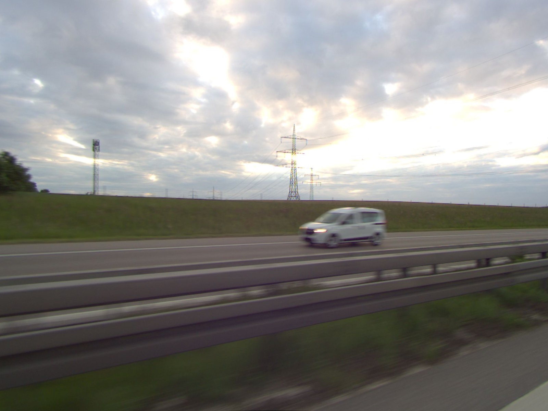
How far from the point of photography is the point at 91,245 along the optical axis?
1411 centimetres

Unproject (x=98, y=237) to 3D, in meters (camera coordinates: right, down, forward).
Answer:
(-8.45, 1.50, 16.14)

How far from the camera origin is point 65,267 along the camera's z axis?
927 centimetres

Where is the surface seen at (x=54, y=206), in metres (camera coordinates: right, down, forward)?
(-13.92, 0.04, 21.27)

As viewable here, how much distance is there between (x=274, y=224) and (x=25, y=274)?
1806 centimetres

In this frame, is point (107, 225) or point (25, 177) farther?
point (25, 177)

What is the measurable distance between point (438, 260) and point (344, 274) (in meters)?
1.72

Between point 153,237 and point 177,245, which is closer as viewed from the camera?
point 177,245

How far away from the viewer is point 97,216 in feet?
68.3

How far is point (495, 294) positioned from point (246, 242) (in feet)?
38.7

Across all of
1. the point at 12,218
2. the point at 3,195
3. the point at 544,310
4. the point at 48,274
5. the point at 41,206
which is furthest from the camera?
the point at 3,195

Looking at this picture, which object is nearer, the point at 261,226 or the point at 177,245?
the point at 177,245

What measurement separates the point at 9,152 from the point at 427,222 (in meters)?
36.3

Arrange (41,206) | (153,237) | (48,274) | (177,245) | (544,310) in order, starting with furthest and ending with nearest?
(41,206) > (153,237) > (177,245) > (48,274) > (544,310)

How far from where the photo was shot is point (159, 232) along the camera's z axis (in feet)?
62.6

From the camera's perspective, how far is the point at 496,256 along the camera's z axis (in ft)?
17.7

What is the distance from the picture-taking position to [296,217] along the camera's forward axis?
1132 inches

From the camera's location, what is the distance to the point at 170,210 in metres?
23.9

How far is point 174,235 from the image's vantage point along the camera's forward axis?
1812 centimetres

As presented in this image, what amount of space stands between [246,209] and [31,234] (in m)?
15.5

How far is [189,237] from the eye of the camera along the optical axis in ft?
58.3

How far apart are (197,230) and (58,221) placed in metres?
7.83

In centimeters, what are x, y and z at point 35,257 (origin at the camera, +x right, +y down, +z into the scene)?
(-779, 164, 1092)
